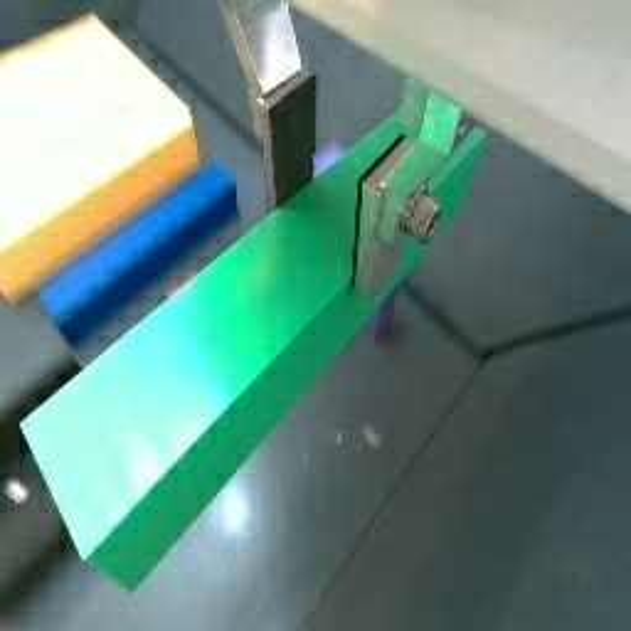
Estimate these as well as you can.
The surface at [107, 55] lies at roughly 48.5 cm from the camera.
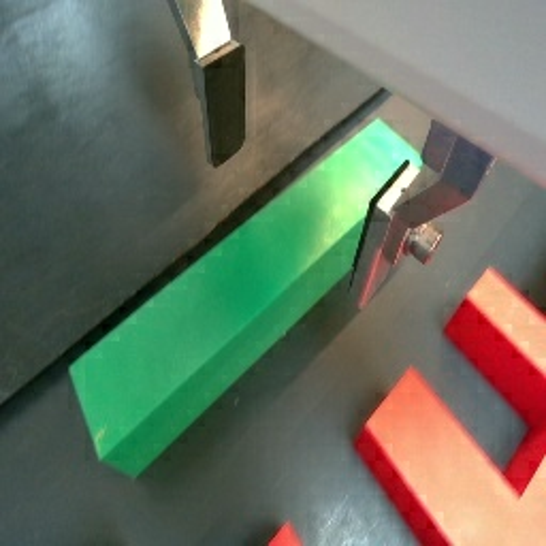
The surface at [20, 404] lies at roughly 17.9 cm from the camera.
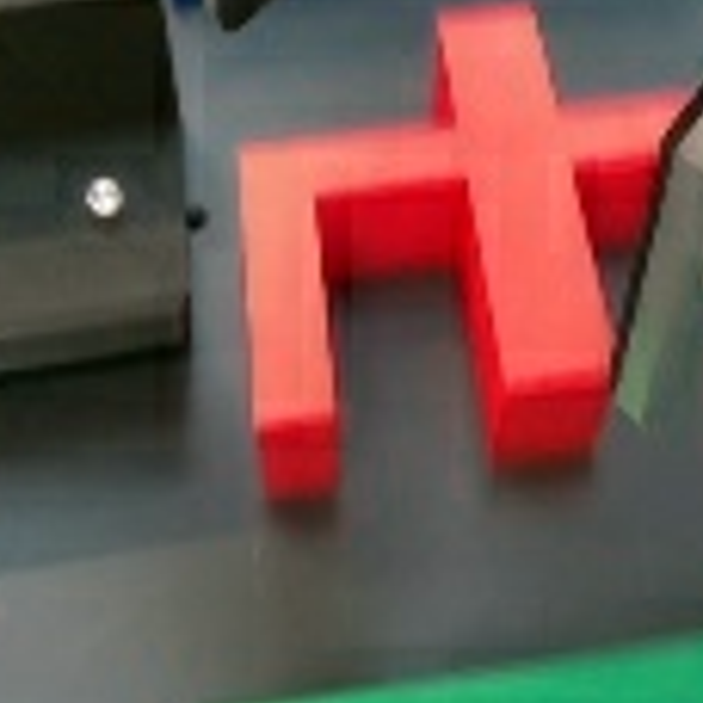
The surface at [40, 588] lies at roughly 25.3 cm from the camera.
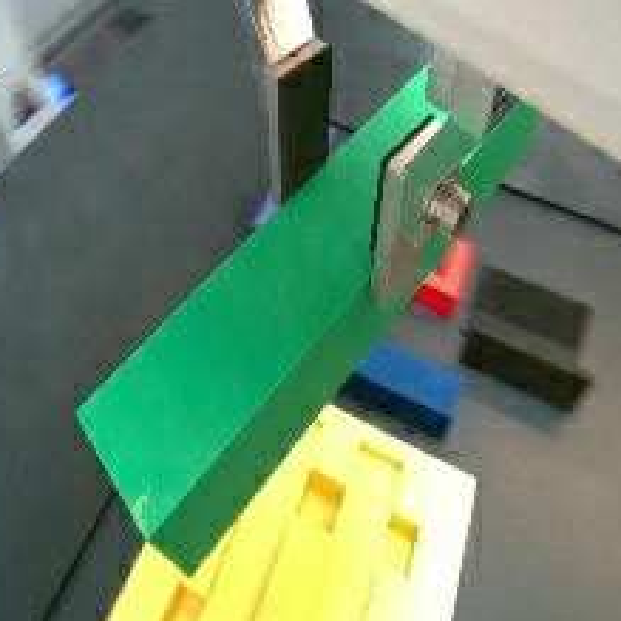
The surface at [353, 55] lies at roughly 64.9 cm from the camera.
